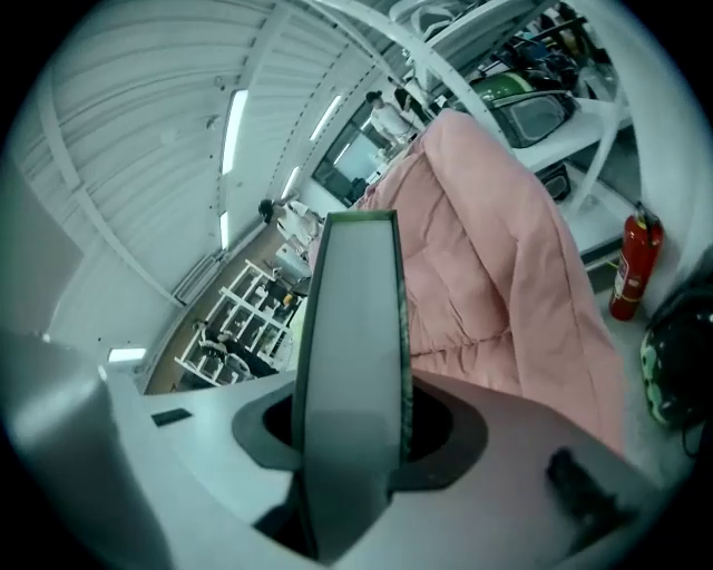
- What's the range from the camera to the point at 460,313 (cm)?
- 40.8 centimetres.
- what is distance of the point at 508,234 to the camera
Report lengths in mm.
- 226 millimetres.
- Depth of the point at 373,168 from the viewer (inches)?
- 176.8 inches.
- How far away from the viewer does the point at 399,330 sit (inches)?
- 3.2 inches.
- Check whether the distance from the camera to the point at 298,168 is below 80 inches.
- No.
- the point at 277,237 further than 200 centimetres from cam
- Yes.
